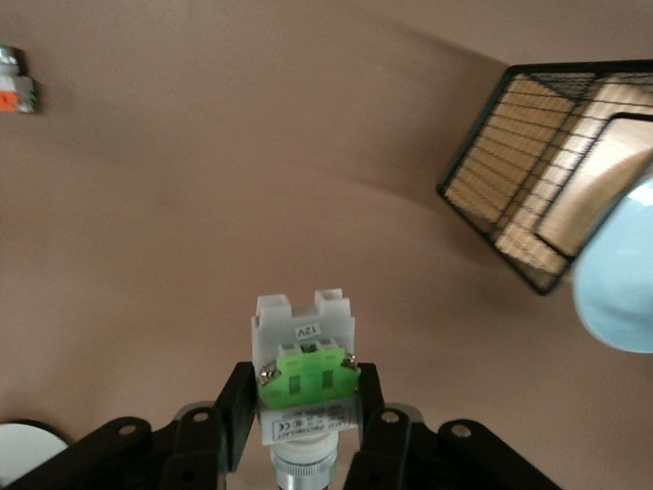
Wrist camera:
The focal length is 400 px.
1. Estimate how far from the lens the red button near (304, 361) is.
13.5 centimetres
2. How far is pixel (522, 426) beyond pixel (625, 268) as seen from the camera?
30.4 centimetres
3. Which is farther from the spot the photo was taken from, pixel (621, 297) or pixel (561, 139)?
pixel (621, 297)
